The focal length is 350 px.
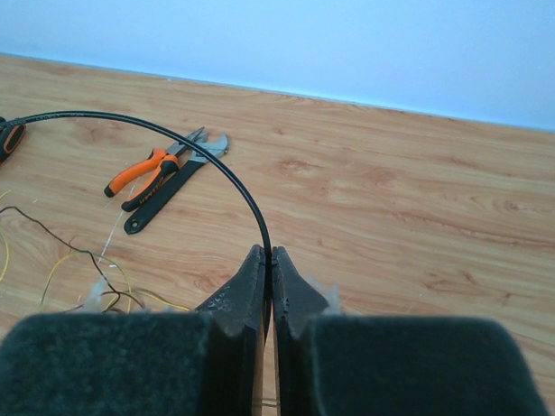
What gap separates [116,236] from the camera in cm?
41.9

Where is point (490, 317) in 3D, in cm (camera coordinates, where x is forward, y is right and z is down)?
(34.9, 21.2, 10.8)

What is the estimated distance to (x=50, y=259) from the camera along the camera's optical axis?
403 mm

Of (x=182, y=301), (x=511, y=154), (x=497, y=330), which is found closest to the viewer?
(x=497, y=330)

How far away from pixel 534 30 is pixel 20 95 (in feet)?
2.57

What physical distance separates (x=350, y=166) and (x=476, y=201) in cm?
16.1

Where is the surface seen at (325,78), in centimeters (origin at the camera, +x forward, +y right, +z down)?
(55.8, 7.6, -20.7)

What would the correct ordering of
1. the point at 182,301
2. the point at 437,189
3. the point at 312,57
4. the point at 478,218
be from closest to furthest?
the point at 182,301, the point at 478,218, the point at 437,189, the point at 312,57

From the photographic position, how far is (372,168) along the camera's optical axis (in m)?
0.47

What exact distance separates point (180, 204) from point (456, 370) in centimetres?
43.8

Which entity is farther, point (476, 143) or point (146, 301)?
point (476, 143)

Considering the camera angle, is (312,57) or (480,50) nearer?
(480,50)

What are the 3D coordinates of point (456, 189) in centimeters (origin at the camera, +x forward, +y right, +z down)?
(44.6, 22.6, -2.3)

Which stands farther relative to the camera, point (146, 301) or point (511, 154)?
point (511, 154)

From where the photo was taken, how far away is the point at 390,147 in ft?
1.62

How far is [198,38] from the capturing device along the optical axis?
563 millimetres

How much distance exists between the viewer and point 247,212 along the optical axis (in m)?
0.43

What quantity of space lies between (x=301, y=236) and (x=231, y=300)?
1.071 ft

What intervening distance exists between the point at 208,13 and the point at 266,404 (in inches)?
20.72

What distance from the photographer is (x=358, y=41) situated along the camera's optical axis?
0.50 meters

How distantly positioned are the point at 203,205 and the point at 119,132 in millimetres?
207

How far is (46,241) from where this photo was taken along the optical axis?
0.42 m

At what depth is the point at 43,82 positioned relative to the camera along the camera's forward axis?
61.9 centimetres
